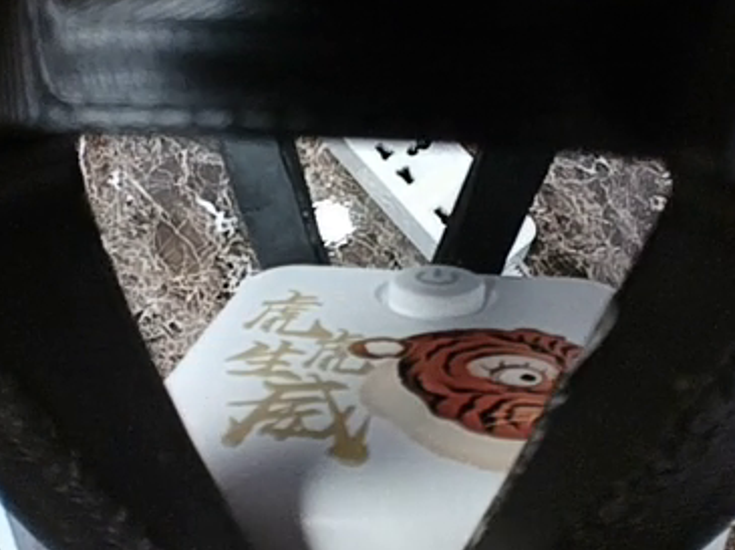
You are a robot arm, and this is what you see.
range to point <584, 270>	38 centimeters
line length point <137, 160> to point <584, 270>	27 centimeters
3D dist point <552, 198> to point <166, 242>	23 centimeters
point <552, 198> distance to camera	40 centimeters
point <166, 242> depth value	39 centimeters
